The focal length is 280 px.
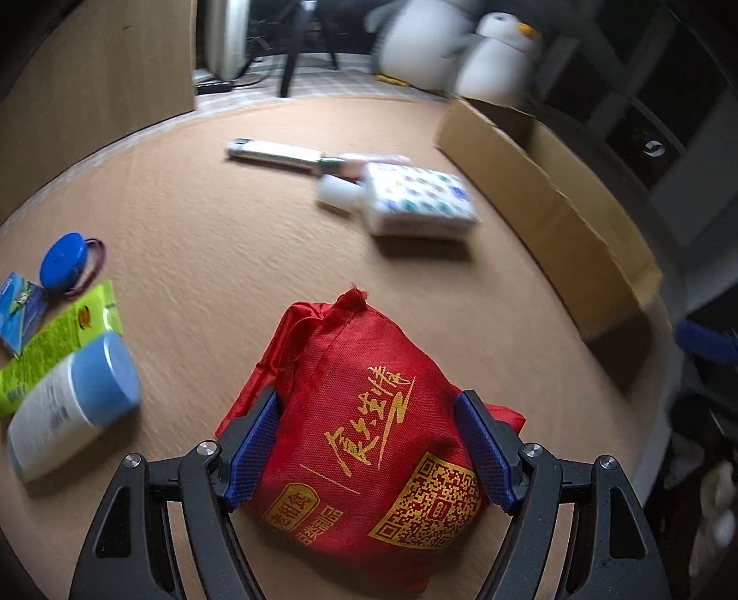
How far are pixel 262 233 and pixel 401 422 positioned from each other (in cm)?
14.1

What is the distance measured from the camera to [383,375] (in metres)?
0.10

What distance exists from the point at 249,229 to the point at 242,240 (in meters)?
0.01

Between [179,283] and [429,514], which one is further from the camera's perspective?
[179,283]

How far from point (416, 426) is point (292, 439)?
0.136 feet

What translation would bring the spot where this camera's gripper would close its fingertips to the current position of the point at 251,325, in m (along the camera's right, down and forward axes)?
(-0.062, -0.029, 0.010)

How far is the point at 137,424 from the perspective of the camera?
4.01 inches

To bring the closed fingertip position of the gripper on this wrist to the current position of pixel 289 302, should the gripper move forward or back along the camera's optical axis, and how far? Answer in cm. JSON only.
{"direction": "forward", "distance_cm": 2.1}

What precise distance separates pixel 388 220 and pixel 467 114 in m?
0.15

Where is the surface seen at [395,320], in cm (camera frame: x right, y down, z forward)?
(1.5, 0.3, 16.0)

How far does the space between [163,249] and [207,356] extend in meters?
0.08

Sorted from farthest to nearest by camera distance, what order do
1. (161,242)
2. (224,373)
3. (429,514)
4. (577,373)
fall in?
1. (577,373)
2. (161,242)
3. (224,373)
4. (429,514)

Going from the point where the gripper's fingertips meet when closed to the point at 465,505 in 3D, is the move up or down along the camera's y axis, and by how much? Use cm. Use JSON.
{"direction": "down", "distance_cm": 3.2}

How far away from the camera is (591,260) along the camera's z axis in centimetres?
16.1

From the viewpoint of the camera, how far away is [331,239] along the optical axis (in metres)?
0.18

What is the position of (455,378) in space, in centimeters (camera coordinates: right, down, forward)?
(4.8, 3.6, 15.2)

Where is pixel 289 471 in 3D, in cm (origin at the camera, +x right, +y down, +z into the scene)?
(-2.6, 5.2, 8.1)

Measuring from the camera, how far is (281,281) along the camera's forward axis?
15.6 cm

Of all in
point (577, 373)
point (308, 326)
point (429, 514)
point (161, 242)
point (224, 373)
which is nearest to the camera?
point (429, 514)

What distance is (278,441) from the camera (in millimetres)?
88

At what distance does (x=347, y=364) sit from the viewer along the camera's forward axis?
0.10 metres

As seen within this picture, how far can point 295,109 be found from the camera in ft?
0.83

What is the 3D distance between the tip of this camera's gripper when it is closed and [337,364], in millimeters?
41

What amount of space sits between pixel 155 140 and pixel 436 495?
37.1cm

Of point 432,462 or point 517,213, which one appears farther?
point 517,213

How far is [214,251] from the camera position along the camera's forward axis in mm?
155

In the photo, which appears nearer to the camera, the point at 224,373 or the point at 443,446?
the point at 443,446
